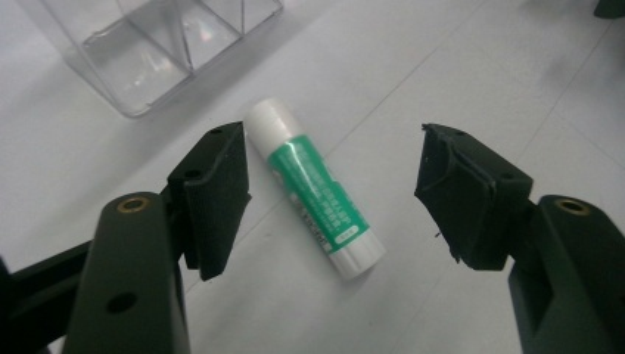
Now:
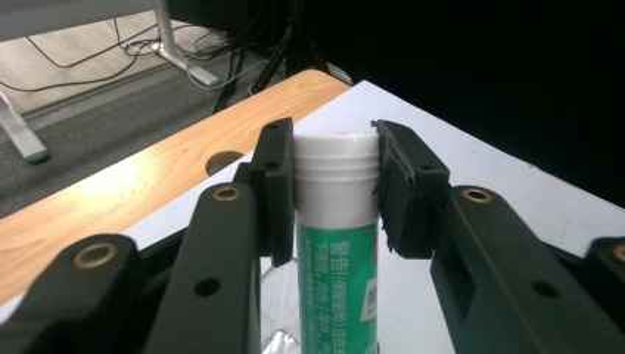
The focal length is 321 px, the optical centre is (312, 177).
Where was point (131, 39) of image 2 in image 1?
out of view
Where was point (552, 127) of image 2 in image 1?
out of view
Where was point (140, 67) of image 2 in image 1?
out of view
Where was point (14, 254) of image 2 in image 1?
out of view
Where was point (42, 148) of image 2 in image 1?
out of view
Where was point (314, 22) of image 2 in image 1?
out of view
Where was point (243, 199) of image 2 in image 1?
on the gripper
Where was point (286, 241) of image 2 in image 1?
on the gripper
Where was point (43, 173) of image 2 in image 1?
out of view
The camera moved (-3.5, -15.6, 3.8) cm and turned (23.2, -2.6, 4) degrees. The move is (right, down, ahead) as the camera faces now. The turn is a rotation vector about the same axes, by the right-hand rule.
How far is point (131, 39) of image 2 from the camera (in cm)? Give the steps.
Same point in image 1: out of view, so can't triangulate
Depth by eye ≈ 183.0 cm
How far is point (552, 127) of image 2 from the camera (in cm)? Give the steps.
Same point in image 1: out of view, so can't triangulate
Depth by eye ≈ 76.3 cm
